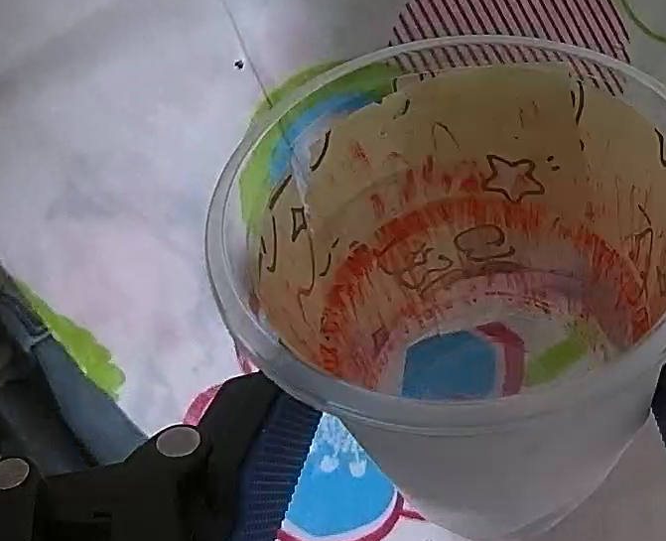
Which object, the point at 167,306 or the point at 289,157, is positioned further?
the point at 167,306

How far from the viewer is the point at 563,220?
11.0 centimetres

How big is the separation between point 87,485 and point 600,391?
7.1 cm

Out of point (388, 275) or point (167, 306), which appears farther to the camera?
point (167, 306)

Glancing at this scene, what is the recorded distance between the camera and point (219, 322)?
156 millimetres

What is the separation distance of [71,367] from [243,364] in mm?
192

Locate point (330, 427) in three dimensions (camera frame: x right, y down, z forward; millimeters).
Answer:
(-2, 42, 161)

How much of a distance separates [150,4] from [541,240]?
109mm

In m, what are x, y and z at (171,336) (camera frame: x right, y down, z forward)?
(-0.043, 0.018, 0.158)

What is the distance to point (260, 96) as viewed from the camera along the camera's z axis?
14.2cm

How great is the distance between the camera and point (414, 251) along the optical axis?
0.121 m

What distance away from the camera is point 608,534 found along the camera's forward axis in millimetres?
167

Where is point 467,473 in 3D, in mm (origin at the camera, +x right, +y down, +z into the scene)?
(19, 32, 89)

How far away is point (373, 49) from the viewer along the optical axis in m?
0.138

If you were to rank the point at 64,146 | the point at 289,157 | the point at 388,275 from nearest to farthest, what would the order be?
the point at 289,157
the point at 388,275
the point at 64,146

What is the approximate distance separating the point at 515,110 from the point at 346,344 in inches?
2.12

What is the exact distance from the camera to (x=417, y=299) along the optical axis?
0.132 m

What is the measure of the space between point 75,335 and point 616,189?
0.462ft

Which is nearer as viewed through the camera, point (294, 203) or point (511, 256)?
point (294, 203)

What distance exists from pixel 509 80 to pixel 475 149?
14 mm

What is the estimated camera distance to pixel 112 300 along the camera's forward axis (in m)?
0.157

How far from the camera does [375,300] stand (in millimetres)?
123

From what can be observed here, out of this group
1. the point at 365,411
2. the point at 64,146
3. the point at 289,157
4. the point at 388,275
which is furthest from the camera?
the point at 64,146
